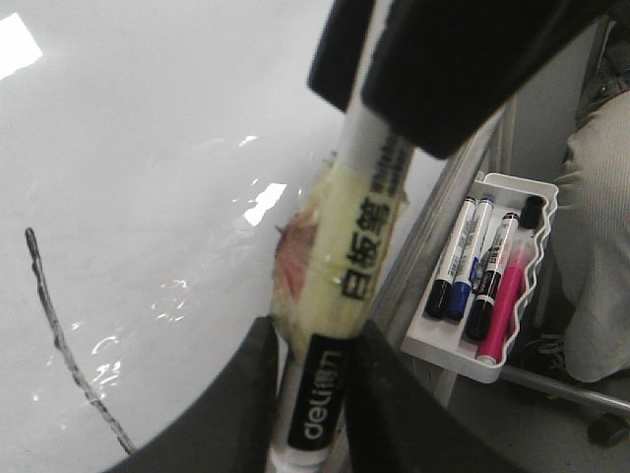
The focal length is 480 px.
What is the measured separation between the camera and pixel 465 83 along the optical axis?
7.7 centimetres

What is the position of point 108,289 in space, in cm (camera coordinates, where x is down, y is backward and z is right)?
(2.5, -16.6, -7.0)

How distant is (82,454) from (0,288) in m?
0.057

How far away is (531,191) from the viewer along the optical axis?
496 millimetres

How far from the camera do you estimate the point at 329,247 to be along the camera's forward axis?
3.45 inches

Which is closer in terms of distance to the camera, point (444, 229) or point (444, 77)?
point (444, 77)

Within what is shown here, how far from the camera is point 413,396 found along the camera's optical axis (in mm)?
81

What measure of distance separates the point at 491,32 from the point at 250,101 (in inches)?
6.31

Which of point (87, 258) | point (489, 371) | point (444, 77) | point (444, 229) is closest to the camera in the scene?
point (444, 77)

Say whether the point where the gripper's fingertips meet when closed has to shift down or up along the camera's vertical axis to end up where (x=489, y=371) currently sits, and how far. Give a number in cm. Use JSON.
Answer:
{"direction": "down", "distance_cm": 7.9}

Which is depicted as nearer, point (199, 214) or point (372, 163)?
point (372, 163)

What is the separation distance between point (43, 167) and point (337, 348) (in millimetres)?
130

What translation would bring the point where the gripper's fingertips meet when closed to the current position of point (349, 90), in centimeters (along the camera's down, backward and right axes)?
(-6.5, -0.7, 0.9)

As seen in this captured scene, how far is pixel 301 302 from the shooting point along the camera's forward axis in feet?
0.302

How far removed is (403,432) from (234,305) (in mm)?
126

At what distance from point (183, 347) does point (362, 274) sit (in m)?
0.107

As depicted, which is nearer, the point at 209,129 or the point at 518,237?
the point at 209,129

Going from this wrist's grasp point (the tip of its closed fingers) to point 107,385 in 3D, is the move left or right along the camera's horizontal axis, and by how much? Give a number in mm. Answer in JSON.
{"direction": "left", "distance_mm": 66}

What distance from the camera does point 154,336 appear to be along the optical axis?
0.169 m

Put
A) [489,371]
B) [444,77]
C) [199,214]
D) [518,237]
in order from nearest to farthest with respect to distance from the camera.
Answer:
[444,77]
[199,214]
[489,371]
[518,237]

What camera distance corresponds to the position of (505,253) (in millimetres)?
435

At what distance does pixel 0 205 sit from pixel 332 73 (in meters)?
0.115

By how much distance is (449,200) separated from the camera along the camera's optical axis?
27.7 cm

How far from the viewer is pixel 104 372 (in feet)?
0.519

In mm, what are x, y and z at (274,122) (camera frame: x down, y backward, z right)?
(-44, -226, -19)

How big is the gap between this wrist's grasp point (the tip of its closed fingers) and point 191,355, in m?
0.074

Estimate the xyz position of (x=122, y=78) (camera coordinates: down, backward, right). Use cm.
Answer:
(-5.5, -19.3, -7.6)
